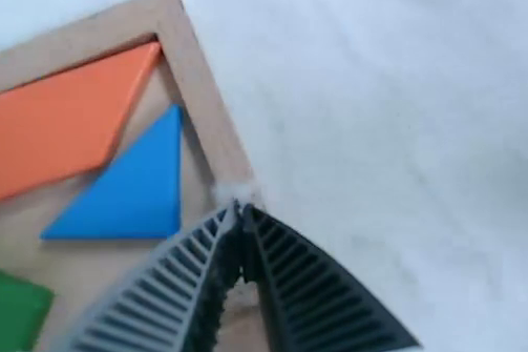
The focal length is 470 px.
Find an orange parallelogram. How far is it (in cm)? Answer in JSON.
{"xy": [48, 128], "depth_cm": 14.1}
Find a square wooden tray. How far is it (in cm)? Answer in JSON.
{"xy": [199, 82], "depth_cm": 14.5}
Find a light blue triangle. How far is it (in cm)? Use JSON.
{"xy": [136, 186], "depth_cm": 14.3}
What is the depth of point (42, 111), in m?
0.141
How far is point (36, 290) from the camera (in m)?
0.141
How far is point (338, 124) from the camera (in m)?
0.149
